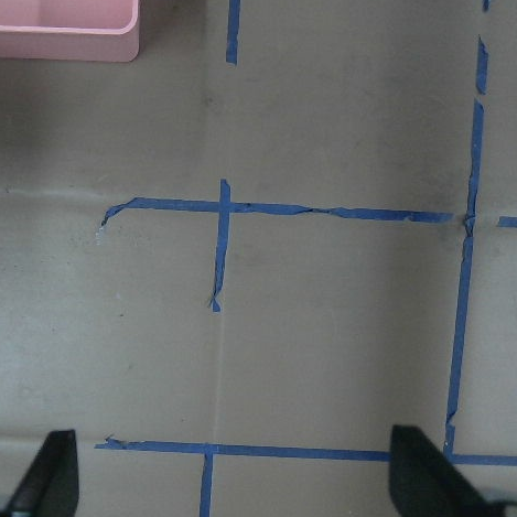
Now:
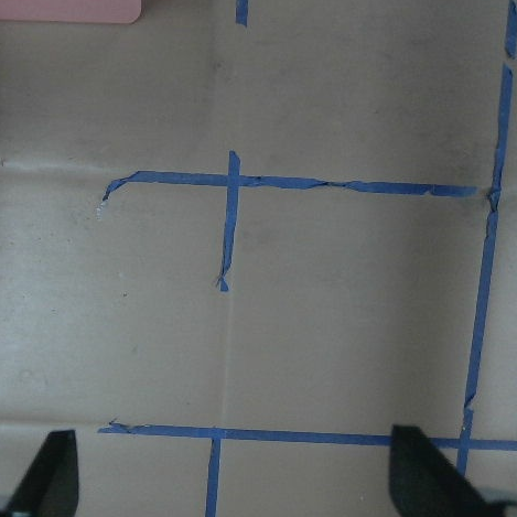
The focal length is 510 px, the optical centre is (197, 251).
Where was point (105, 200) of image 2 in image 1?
[103, 225]
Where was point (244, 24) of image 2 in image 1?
[234, 63]
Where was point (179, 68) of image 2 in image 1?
[173, 103]
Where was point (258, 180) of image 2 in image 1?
[248, 206]
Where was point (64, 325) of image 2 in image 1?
[63, 344]
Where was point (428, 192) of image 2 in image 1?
[407, 218]
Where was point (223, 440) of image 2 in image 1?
[215, 455]
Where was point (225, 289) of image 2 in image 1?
[217, 309]
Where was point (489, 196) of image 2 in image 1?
[465, 222]
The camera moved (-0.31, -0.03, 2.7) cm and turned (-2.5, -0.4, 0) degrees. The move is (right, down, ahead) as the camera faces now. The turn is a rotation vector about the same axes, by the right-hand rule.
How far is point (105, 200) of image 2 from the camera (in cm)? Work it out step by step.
Match in image 1: (103, 225)
Lens distortion: small
Corrected for the turn = (103, 225) rotated by (2.5, 0.4, 0) degrees = (106, 203)
Disparity in y = 203 - 200 = 3 px, too small to triangulate
Estimated depth: about 46.3 cm
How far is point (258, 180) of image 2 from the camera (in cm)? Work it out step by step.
Match in image 1: (248, 206)
Lens distortion: small
Corrected for the turn = (248, 206) rotated by (2.5, 0.4, 0) degrees = (252, 183)
Disparity in x = 252 - 258 = -6 px, too small to triangulate
Estimated depth: about 46.1 cm
